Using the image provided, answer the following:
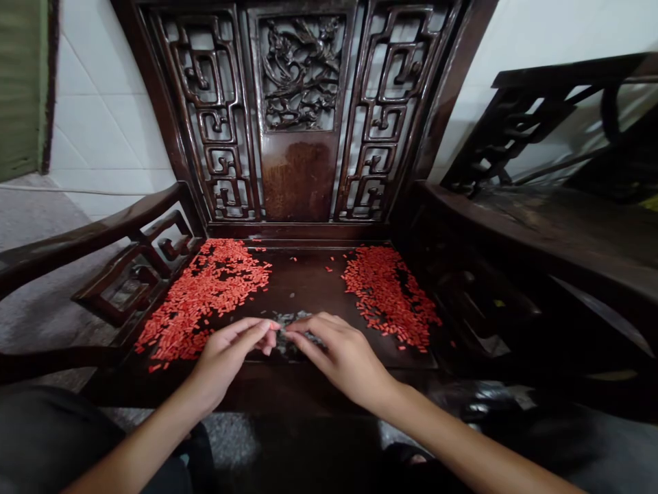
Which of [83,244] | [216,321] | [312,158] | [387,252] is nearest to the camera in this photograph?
[83,244]

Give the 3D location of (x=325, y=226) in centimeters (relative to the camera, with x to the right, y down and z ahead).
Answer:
(-1.4, -7.9, 62.7)

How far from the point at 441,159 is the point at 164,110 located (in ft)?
2.151

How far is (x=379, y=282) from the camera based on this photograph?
20.65 inches

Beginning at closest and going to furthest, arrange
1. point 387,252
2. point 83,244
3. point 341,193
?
1. point 83,244
2. point 341,193
3. point 387,252

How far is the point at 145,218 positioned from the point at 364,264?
498 millimetres

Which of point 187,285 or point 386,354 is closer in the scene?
point 386,354

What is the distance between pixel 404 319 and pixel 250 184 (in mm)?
517

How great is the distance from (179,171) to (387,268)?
1.956 feet

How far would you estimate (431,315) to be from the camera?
0.459 metres

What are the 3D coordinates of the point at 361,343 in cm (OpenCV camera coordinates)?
(3.6, 14.9, 26.2)

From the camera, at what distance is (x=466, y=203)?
1.496 feet

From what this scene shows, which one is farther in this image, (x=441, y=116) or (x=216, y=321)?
(x=441, y=116)

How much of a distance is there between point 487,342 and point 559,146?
2.163 feet

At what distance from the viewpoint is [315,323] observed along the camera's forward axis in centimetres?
26.2

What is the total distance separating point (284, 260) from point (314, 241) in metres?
0.132

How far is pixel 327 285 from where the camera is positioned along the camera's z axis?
50.5 cm

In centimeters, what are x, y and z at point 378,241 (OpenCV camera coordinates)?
(13.9, -2.4, 67.3)

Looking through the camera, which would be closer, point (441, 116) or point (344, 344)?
point (344, 344)

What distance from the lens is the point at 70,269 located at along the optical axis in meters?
0.566

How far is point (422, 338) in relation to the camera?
41.6 centimetres

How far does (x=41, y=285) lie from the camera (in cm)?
46.5

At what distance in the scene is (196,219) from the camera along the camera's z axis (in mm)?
538
